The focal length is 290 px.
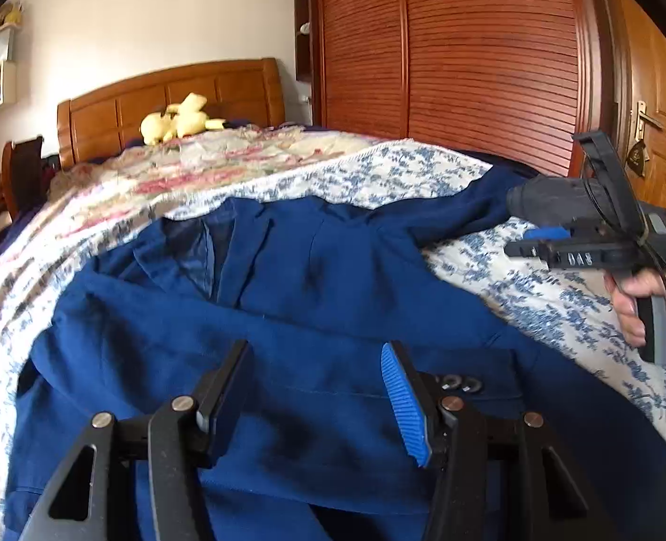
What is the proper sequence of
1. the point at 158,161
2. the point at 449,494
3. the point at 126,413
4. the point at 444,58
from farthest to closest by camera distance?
1. the point at 158,161
2. the point at 444,58
3. the point at 126,413
4. the point at 449,494

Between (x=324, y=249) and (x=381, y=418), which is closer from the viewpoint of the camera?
(x=381, y=418)

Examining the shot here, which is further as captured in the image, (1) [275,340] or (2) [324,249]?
(2) [324,249]

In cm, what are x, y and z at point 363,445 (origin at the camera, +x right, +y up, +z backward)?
(1.8, -9.9, -14.2)

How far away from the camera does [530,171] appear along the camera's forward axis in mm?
577

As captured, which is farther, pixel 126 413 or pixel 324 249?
pixel 324 249

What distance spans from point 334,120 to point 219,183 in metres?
1.000

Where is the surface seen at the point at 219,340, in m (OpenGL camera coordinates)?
(-0.095, -0.059, -0.225)

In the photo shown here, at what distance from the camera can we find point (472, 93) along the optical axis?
71.3 cm

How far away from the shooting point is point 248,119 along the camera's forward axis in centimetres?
156.7

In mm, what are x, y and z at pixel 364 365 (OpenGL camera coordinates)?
(24, -70, -205)

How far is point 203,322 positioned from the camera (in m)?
0.241

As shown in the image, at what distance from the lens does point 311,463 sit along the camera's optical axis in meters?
0.129

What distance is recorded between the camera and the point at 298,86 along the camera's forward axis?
68.09 inches

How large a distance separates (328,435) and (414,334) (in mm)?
115

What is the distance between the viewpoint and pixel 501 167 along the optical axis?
0.544 meters

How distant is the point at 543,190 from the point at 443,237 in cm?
19.6

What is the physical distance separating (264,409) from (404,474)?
96 mm

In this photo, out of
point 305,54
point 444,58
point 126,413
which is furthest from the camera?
point 305,54

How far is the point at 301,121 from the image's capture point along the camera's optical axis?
187.3 cm

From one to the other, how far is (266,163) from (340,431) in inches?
32.30

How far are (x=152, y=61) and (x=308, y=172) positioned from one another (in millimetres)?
1514

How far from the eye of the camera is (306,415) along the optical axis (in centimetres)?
16.9
